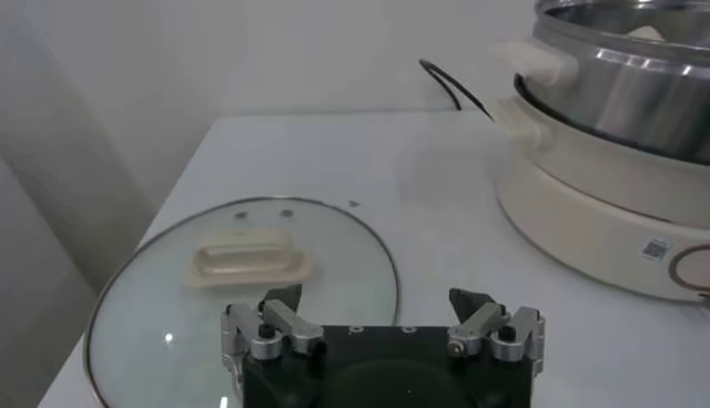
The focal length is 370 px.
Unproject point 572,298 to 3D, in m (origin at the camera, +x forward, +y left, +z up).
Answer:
(0.343, -0.205, -0.088)

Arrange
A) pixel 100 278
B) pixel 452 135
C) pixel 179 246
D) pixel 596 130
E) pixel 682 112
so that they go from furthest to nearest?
pixel 100 278 > pixel 452 135 > pixel 179 246 > pixel 596 130 > pixel 682 112

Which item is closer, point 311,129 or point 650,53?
point 650,53

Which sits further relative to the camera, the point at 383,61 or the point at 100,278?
the point at 100,278

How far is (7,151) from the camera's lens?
66.2cm

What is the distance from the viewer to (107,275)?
0.87 metres

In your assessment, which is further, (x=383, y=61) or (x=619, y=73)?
(x=383, y=61)

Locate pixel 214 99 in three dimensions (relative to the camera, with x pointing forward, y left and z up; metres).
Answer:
(0.628, 0.246, 0.184)

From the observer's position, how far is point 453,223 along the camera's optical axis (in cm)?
42.8

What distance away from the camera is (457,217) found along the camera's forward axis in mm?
435

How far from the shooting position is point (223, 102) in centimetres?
63.3

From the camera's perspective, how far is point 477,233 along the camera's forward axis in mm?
414

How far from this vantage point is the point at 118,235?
0.80 metres

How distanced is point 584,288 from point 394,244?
190mm

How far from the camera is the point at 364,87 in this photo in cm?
62.7

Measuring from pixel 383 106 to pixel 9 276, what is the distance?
0.66m

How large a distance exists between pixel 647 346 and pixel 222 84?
651 mm

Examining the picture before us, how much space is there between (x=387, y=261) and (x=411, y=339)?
218 millimetres

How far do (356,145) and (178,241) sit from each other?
0.29m

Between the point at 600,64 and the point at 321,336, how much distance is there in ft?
0.96

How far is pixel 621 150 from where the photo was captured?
0.934ft

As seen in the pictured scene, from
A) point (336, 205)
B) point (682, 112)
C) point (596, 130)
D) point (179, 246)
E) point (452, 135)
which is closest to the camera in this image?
point (682, 112)

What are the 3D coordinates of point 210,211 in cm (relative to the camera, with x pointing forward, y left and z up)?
(43.6, 17.6, -0.7)
